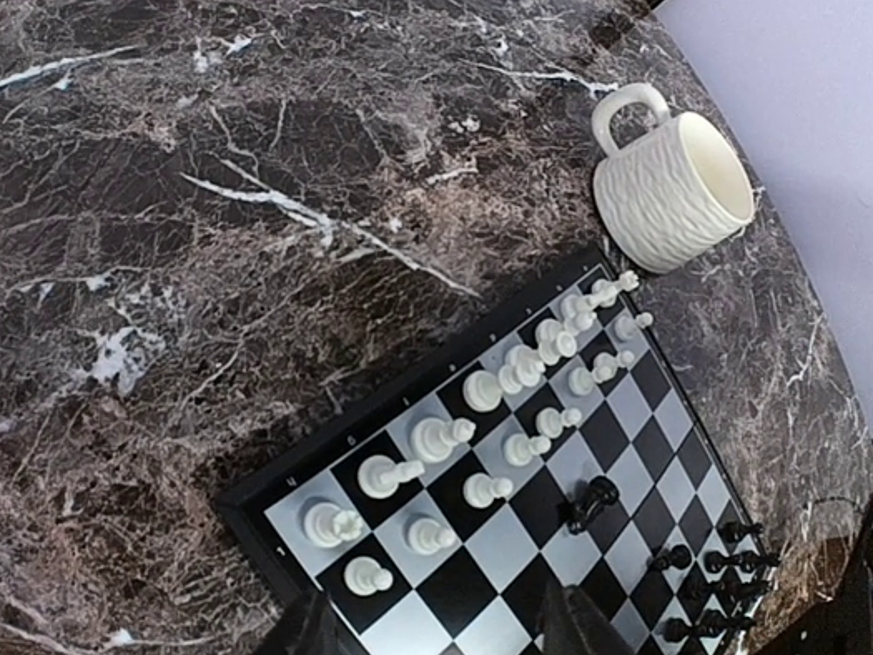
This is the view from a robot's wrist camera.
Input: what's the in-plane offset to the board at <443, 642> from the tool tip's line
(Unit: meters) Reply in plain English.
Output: 0.004 m right and 0.133 m down to line up with the board.
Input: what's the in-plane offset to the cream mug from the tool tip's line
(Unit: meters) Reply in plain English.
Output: 0.160 m right and 0.017 m up to line up with the cream mug.
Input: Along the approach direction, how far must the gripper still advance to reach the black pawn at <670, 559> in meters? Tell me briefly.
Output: 0.147 m in the pointing direction.
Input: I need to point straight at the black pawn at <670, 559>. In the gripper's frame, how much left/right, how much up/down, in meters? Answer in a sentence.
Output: The alignment correction needed for the black pawn at <670, 559> in the end effector's frame is 0.140 m right and 0.163 m down.
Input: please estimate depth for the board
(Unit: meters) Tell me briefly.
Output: About 0.220 m from the camera.
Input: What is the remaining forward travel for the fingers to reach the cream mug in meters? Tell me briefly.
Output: Roughly 0.287 m ahead of the tips.
